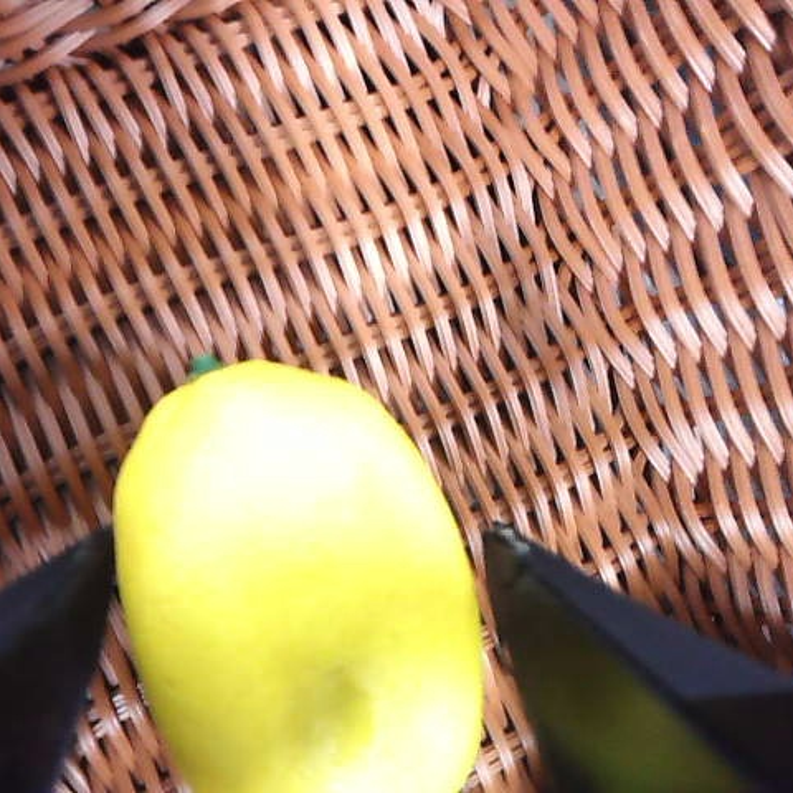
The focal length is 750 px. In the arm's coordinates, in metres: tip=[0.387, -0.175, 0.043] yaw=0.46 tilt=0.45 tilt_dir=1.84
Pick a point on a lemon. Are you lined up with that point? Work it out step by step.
Lemon: pixel (299, 579)
Going straight down, the gripper lands at: (301, 549)
Gap right in the picture ≈ -0.003 m
Gap up in the picture ≈ -0.001 m
Picture right, in the arm's axes = (cos(yaw), sin(yaw)) = (cos(0.46), sin(0.46)) = (0.896, 0.444)
Picture up, in the arm's axes = (-sin(yaw), cos(yaw)) = (-0.444, 0.896)
Move = gap right × picture right + gap up × picture up = -0.003 × (0.896, 0.444) + (-0.001) × (-0.444, 0.896) = (-0.002, -0.002) m
Target = tip + move = (0.387, -0.175) + (-0.002, -0.002) = (0.385, -0.177) m
Distance to move = √((-0.002)² + (-0.002)²) = 0.003 m
Lined up (within 0.02 m)? 0.003 < 0.02, so yes
